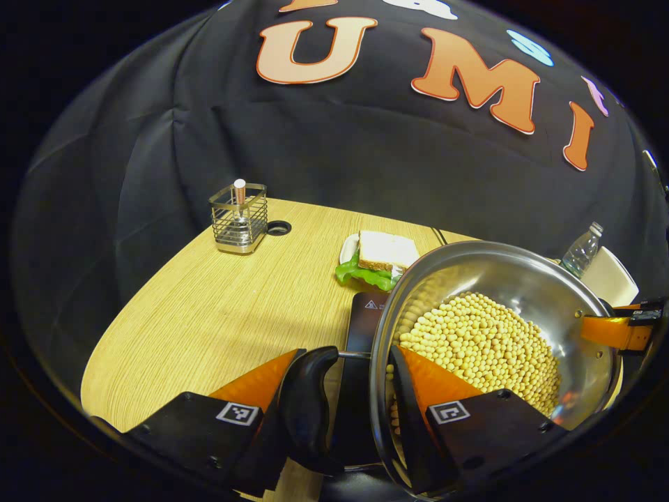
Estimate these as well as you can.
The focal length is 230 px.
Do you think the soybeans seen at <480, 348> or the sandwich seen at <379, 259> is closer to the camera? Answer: The soybeans
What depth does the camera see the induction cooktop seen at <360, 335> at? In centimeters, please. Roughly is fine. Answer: 20 cm
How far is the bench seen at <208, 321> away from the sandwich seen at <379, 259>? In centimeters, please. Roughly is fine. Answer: 26 cm
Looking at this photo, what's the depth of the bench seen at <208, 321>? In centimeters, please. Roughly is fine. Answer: 24 cm
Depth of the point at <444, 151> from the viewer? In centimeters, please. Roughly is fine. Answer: 48 cm
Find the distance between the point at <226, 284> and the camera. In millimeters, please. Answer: 297 mm
